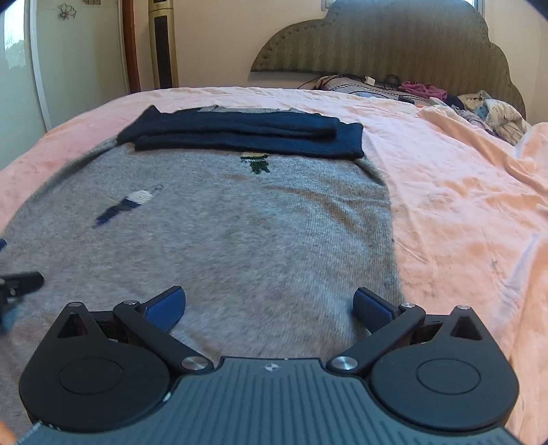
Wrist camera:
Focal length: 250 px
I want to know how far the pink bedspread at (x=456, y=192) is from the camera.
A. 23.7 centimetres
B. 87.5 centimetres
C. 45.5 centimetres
A. 23.7 centimetres

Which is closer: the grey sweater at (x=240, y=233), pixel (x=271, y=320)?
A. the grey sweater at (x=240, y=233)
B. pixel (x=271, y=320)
B. pixel (x=271, y=320)

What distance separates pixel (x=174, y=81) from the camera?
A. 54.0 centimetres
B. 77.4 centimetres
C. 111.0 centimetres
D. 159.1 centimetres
C. 111.0 centimetres

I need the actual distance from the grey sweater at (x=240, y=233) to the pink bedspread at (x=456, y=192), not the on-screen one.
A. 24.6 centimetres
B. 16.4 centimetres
A. 24.6 centimetres

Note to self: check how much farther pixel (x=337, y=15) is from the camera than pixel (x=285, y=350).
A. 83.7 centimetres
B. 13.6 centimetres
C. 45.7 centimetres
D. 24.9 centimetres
A. 83.7 centimetres

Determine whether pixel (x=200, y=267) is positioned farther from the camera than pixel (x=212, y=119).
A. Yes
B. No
B. No

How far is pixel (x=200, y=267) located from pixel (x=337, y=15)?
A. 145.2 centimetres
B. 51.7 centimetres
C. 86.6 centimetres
A. 145.2 centimetres

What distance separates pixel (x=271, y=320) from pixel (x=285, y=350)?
2.0 centimetres

